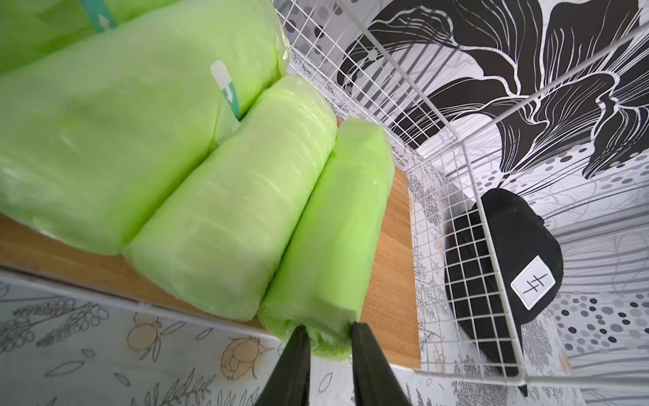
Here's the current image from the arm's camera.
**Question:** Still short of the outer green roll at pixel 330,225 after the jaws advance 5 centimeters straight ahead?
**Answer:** no

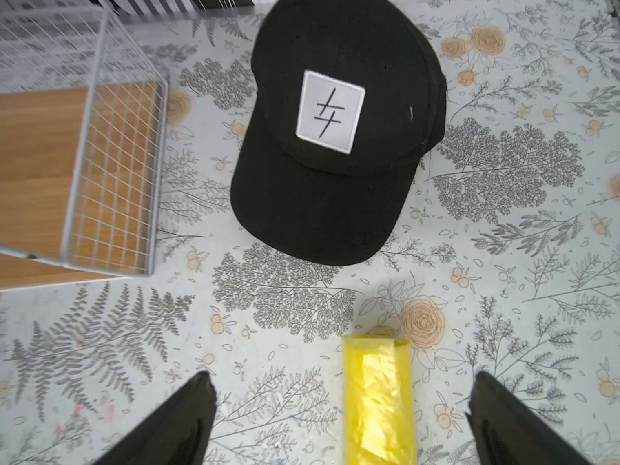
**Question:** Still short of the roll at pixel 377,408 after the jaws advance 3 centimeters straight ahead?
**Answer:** yes

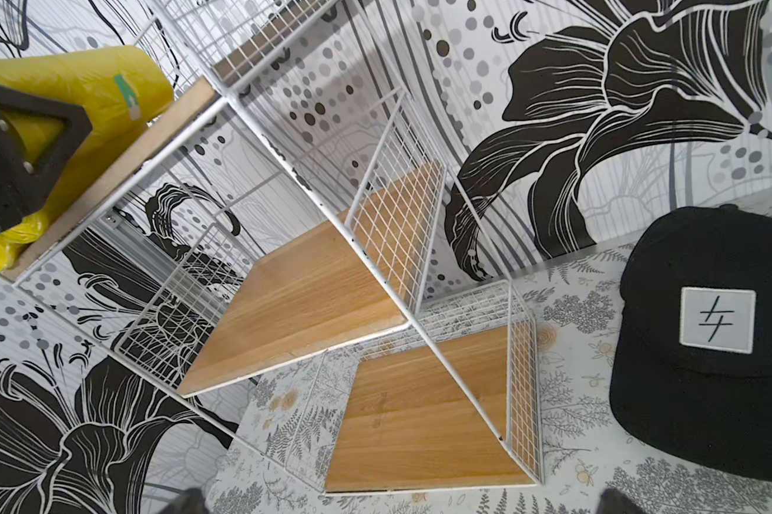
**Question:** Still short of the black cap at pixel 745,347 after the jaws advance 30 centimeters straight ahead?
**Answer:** no

